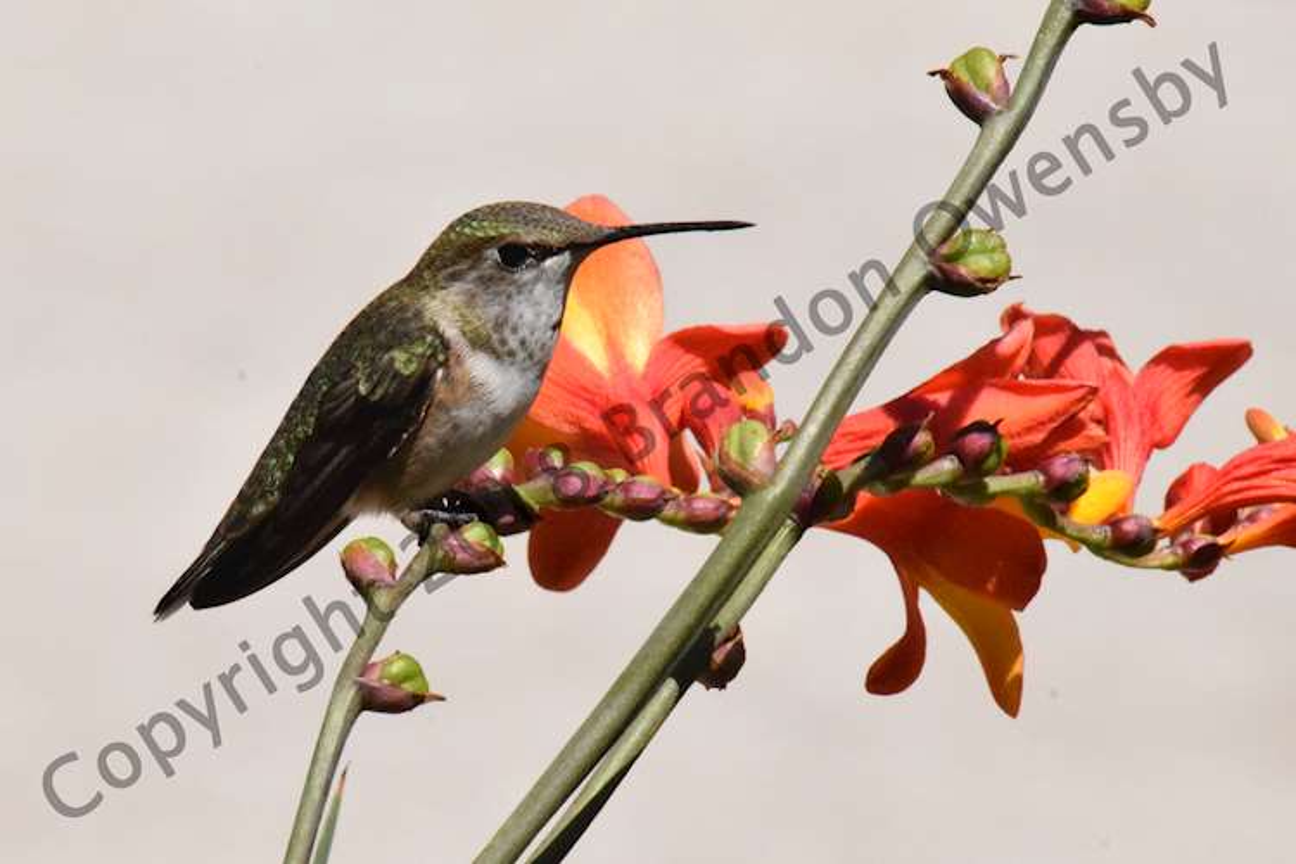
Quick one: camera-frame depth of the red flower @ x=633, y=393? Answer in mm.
About 319 millimetres

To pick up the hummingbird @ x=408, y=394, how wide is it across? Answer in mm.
About 24 millimetres

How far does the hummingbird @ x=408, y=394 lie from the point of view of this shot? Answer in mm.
About 372 millimetres

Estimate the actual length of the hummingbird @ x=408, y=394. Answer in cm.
About 9.0 centimetres

